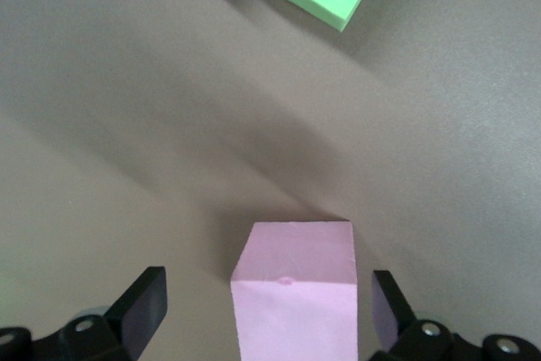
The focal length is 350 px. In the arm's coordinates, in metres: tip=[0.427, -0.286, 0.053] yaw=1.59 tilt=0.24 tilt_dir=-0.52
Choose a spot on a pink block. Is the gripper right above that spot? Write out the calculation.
Pink block: at (293, 282)
Spot straight below the gripper: (269, 287)
Error right in the picture ~ 0.011 m
Error up in the picture ~ 0.004 m
Picture right, in the arm's axes = (cos(yaw), sin(yaw)) = (cos(1.59), sin(1.59)) = (-0.019, 1.000)
Picture up, in the arm's axes = (-sin(yaw), cos(yaw)) = (-1.000, -0.019)
Move = error right * picture right + error up * picture up = 0.011 * (-0.019, 1.000) + 0.004 * (-1.000, -0.019) = (-0.004, 0.011) m
Goal = tip + move = (0.427, -0.286) + (-0.004, 0.011) = (0.423, -0.275) m
Distance to move = sqrt((-0.004)**2 + 0.011**2) = 0.012 m
Lined up (within 0.02 m)? 0.012 < 0.02, so yes
